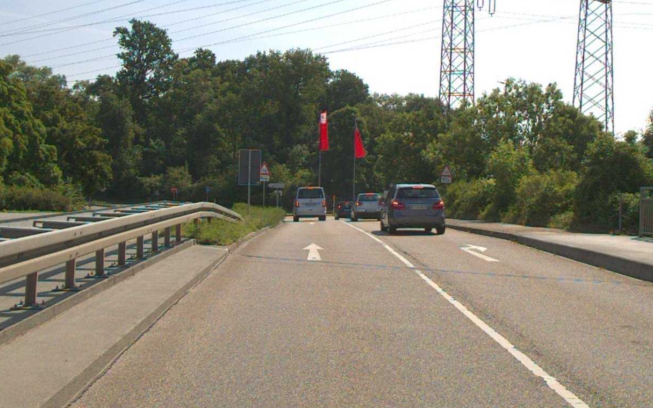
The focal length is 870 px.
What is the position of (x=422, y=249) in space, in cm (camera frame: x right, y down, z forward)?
(226, 101, 2047)

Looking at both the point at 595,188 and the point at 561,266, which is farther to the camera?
the point at 595,188

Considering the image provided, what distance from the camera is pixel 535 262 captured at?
1684 cm

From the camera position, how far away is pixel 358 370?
711cm

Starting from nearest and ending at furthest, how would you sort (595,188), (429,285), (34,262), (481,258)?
(34,262), (429,285), (481,258), (595,188)

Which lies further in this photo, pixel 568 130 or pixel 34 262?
pixel 568 130

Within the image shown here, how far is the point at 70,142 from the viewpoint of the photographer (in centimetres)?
6970

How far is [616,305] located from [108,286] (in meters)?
6.28

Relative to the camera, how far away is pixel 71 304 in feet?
29.1

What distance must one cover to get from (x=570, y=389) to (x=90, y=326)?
431 cm

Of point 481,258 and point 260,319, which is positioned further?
point 481,258

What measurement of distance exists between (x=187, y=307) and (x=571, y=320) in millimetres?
4456

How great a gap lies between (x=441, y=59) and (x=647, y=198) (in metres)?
51.3

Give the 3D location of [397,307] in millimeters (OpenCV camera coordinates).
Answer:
(874, 1201, 10656)

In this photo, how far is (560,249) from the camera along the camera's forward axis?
18656 millimetres

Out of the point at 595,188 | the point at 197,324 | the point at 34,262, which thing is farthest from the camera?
the point at 595,188

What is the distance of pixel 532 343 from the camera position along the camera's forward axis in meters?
8.40

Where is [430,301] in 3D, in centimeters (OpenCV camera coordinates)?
(135, 121, 1135)

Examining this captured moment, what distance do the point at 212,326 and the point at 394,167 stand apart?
61.8 m

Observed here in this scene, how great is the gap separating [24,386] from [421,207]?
68.6 ft

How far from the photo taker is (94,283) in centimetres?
1035

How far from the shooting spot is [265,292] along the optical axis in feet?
39.8

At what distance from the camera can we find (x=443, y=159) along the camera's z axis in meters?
60.1
